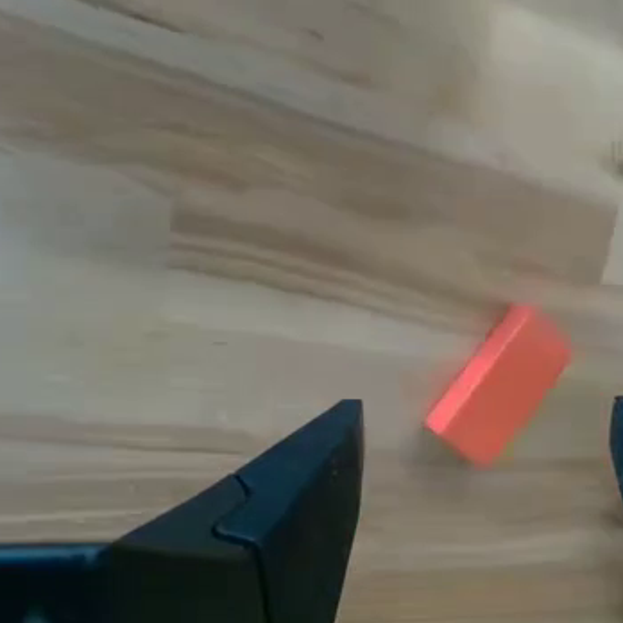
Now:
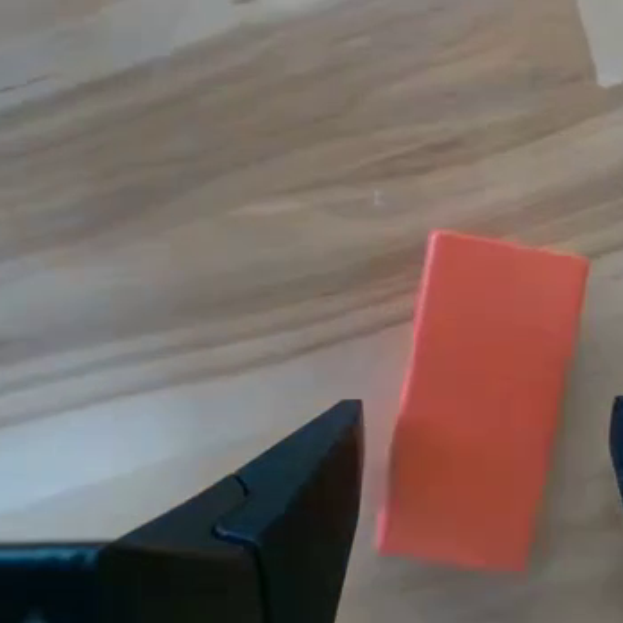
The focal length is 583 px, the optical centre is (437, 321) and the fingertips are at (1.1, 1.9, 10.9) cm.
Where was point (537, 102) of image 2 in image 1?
[578, 270]
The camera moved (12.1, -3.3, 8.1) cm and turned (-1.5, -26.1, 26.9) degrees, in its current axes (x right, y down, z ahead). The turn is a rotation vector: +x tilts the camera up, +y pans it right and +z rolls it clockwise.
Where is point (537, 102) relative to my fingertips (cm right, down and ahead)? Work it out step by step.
In image 1: (578, 270)
Lens distortion: small
Without the rotation = (578, 270) rotated by (1.5, 26.1, -26.9) degrees = (852, 96)
Shift in x = 852 − 537 = 315 px
Pixels from centre = 852 − 437 = 415 px
Depth = (focal length × move right − pixels from centre × move ahead) ÷ shift = (583 × 12.1 − 415 × 8.1) ÷ 315 = (7054.3 − 3361.5) ÷ 315 = 3692.8 ÷ 315 = 11.7 cm
Right of the camera = (x − centre x) × depth ÷ focal length = (537 − 437) × 11.7 ÷ 583 = 2.0 cm
Down from the camera = (y − centre y) × depth ÷ focal length = (102 − 321) × 11.7 ÷ 583 = -4.4 cm
Offset = (right, down, depth) − fingertips = (2.0, -4.4, 11.7) − (1.1, 1.9, 10.9) = (0.9, -6.3, 0.8) cm
Between the fingers? no
